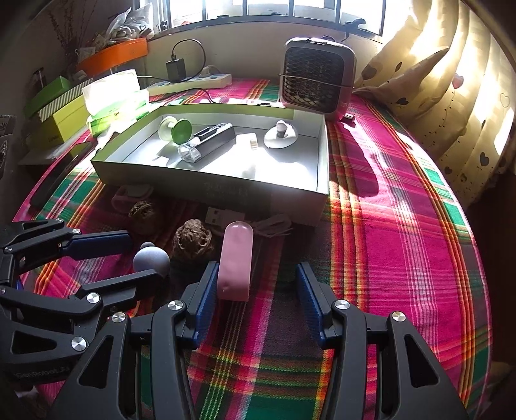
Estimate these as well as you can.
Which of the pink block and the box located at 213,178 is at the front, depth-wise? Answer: the pink block
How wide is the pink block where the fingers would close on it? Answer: ~1.7 cm
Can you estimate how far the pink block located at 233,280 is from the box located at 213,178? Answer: ~7.0 cm
